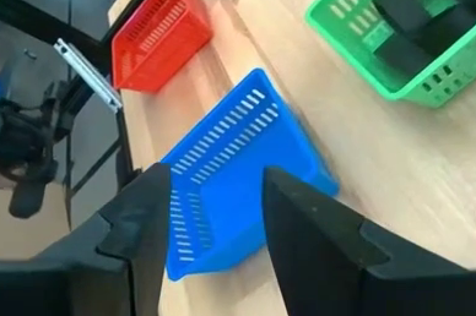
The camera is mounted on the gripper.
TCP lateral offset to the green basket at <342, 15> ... right by 0.115 metres
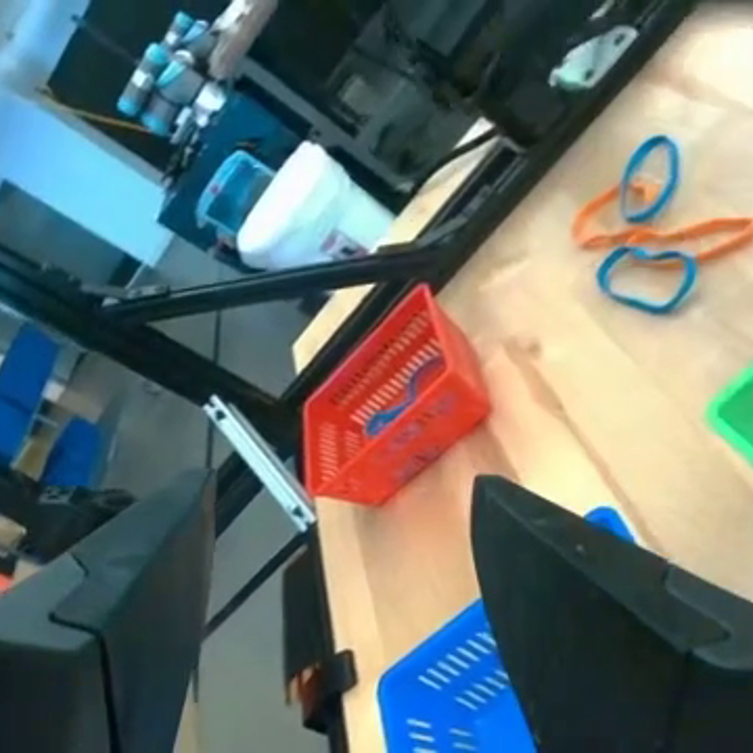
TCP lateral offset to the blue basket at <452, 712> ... right by 0.075 metres
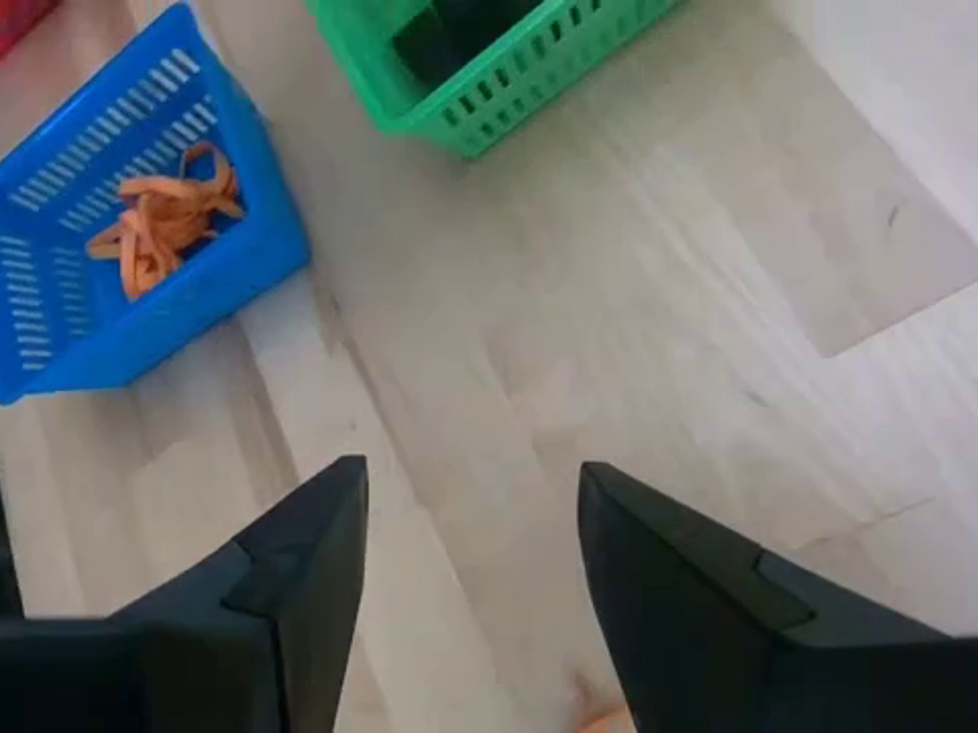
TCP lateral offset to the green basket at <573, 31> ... right by 0.039 metres
